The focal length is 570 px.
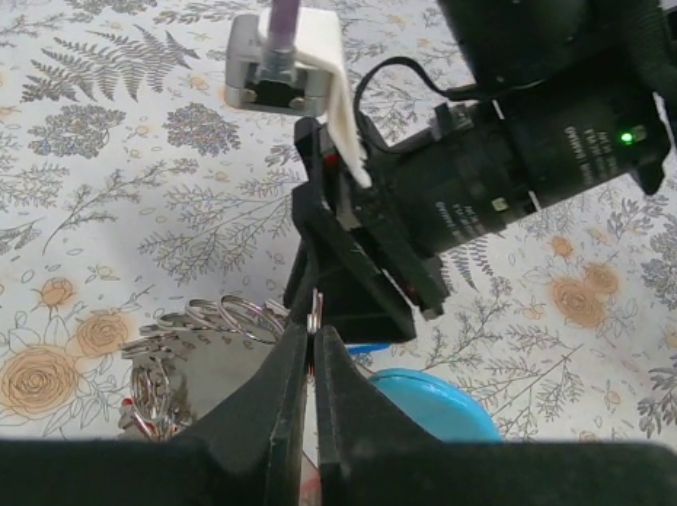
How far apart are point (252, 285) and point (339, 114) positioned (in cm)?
16.6

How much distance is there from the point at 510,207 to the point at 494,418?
0.519ft

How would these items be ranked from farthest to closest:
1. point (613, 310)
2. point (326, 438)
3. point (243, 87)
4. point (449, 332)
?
point (613, 310), point (449, 332), point (243, 87), point (326, 438)

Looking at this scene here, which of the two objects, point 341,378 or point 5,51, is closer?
point 341,378

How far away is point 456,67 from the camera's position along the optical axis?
0.607 m

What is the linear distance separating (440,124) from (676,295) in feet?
1.069

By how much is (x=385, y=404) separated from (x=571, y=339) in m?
0.347

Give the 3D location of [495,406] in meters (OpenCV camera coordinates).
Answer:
(0.097, 0.095, 0.349)

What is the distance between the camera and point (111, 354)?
0.306 metres

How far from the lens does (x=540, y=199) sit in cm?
24.2

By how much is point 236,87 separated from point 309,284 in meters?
0.098

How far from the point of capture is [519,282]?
0.424 meters

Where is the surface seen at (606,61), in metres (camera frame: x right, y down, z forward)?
(0.101, -0.072, 0.216)

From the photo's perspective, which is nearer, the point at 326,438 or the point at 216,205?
the point at 326,438

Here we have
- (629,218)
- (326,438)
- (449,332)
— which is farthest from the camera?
(629,218)

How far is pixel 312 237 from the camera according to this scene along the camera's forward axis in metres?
0.242

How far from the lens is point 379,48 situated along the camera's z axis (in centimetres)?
59.2

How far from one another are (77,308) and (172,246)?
0.072m

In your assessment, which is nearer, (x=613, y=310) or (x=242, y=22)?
(x=242, y=22)

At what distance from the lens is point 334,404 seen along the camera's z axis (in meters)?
0.092

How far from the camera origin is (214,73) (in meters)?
0.492

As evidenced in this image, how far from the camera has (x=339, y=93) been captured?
217 millimetres

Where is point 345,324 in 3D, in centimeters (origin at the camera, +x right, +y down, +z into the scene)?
(0.4, 3.7, 29.1)
